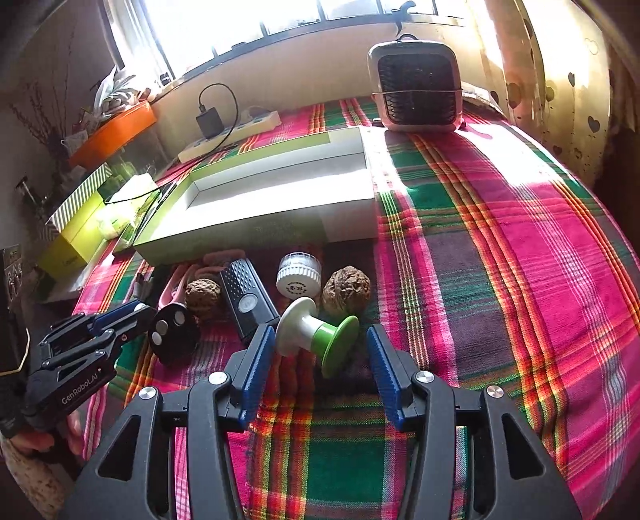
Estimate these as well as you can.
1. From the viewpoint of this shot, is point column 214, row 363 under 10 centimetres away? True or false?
False
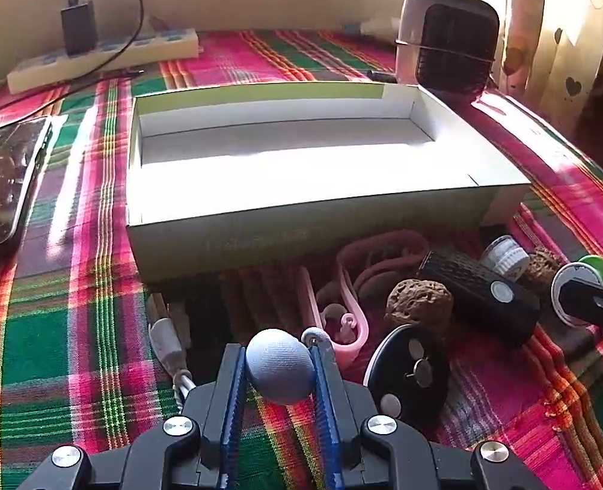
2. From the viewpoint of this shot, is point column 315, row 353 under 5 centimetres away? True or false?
False
